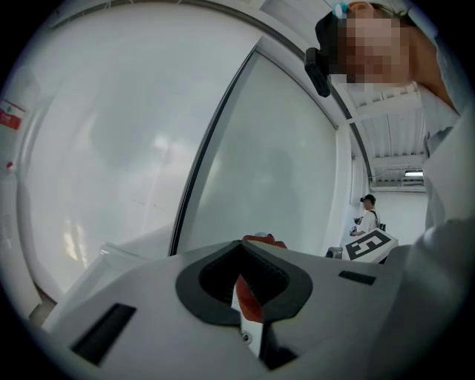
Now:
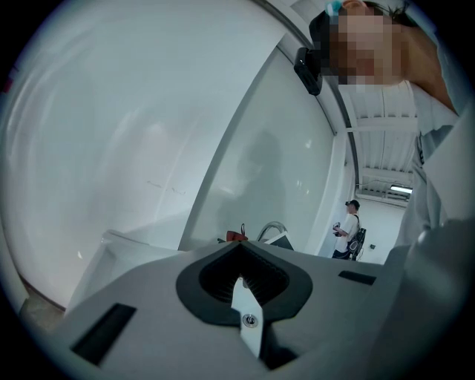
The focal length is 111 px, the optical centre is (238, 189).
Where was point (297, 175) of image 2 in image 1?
[299, 177]
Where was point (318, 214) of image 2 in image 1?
[330, 215]
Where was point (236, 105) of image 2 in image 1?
[210, 116]
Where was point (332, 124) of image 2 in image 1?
[330, 118]
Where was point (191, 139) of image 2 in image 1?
[167, 157]
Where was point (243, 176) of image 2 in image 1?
[234, 185]
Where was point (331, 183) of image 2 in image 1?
[340, 180]
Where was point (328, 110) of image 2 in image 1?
[324, 105]
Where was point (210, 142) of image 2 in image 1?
[186, 157]
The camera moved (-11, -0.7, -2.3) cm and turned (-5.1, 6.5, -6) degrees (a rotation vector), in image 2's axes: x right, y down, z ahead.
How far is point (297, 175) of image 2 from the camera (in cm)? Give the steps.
Match in image 1: (299, 177)
Lens distortion: too large to triangulate
Depth by eye: about 89.9 cm
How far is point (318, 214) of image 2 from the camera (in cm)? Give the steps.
Match in image 1: (330, 215)
Lens distortion: too large to triangulate
Depth by eye: about 136.2 cm
